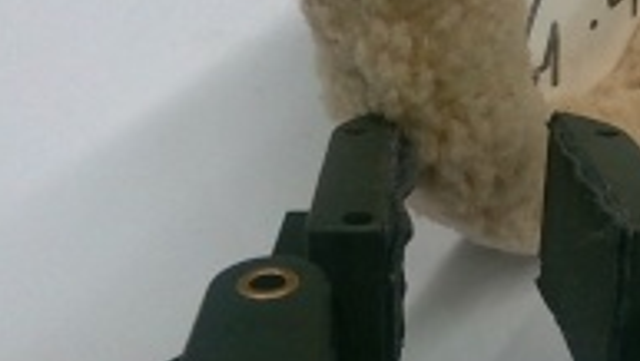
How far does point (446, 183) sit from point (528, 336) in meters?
0.05

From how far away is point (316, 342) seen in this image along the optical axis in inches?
2.69

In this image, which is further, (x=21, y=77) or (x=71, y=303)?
(x=21, y=77)

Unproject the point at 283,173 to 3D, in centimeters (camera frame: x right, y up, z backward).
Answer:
(-0.8, 0.1, -16.8)

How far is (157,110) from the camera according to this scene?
0.18 metres

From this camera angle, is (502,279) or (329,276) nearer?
(329,276)

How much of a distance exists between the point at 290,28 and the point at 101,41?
0.159 ft

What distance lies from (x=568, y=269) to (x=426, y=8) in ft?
0.13

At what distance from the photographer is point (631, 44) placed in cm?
14.5

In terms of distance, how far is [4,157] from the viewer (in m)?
0.18

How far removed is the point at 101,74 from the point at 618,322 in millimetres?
149

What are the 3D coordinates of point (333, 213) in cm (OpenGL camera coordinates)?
(0.2, -0.4, -8.2)

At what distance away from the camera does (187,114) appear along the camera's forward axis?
0.592 ft

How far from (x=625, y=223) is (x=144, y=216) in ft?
0.37

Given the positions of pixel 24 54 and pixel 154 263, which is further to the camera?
pixel 24 54

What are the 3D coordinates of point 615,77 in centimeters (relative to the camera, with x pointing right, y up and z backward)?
(6.1, 2.1, -14.1)

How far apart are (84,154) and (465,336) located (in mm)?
96

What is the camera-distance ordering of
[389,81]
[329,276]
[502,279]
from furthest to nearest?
1. [502,279]
2. [389,81]
3. [329,276]

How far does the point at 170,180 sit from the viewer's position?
6.64 inches

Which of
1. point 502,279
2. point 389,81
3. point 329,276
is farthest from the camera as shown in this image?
point 502,279

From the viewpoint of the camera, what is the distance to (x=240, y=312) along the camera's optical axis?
0.239ft

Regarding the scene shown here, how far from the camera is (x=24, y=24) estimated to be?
203 mm

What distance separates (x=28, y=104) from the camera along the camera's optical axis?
18.5cm
